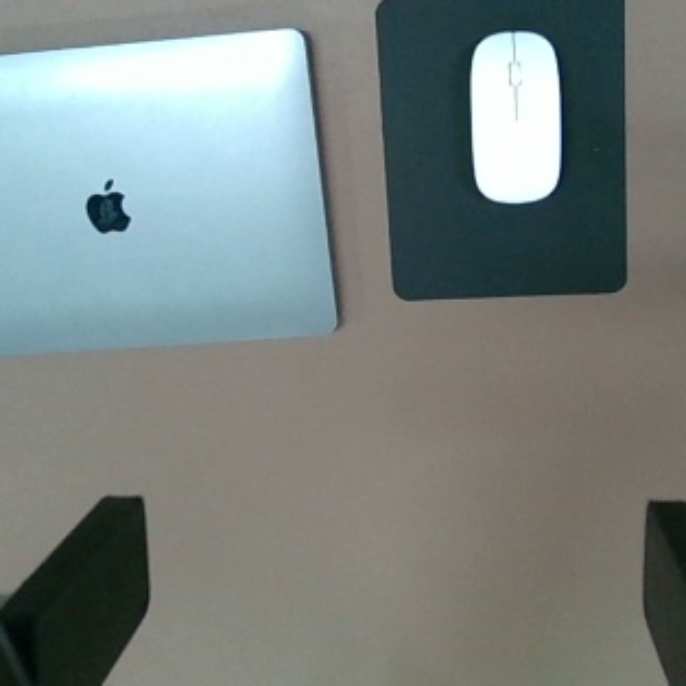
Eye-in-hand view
| the mouse seen at x=514, y=116 length | 0.115 m |
| the mouse seen at x=514, y=116 width | 0.060 m |
| the mouse seen at x=514, y=116 / the laptop seen at x=114, y=204 distance | 0.282 m |
